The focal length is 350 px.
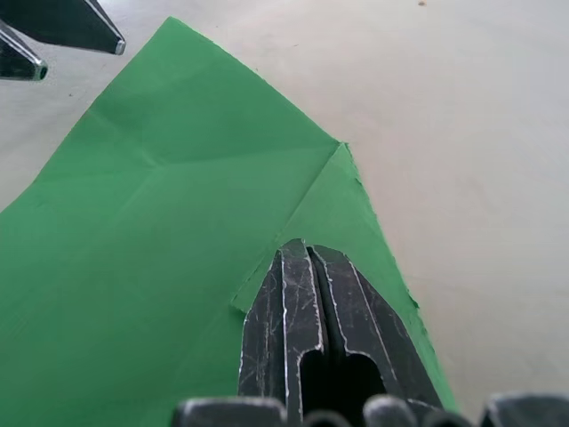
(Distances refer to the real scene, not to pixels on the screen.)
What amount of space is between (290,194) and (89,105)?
3.98 inches

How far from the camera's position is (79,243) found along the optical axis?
11.8 cm

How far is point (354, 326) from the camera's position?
6.1cm

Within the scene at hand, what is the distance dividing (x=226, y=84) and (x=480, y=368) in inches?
5.42

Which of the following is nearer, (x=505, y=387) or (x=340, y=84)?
(x=505, y=387)

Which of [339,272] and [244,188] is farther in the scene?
[244,188]

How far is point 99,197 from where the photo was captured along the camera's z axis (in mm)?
128

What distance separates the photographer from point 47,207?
12.8 centimetres

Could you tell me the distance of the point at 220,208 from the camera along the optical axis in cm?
12.0

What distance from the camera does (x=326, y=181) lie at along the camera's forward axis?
4.95 inches

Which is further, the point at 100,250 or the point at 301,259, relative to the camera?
the point at 100,250

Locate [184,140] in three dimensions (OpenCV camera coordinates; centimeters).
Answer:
(-4.0, -2.8, 14.0)

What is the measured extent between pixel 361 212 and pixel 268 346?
70mm

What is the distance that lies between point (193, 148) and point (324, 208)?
2.30 inches

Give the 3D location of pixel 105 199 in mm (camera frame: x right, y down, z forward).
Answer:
(-66, -4, 127)

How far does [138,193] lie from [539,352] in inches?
5.22

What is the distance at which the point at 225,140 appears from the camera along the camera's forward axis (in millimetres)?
138

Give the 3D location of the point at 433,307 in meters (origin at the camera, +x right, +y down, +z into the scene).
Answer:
(0.041, 0.027, 0.097)

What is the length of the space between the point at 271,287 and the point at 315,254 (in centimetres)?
1.8

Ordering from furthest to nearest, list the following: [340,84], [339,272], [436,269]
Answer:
1. [340,84]
2. [436,269]
3. [339,272]

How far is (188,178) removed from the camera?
0.129 meters

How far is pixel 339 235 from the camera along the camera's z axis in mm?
112

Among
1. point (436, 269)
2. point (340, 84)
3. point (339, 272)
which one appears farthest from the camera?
point (340, 84)
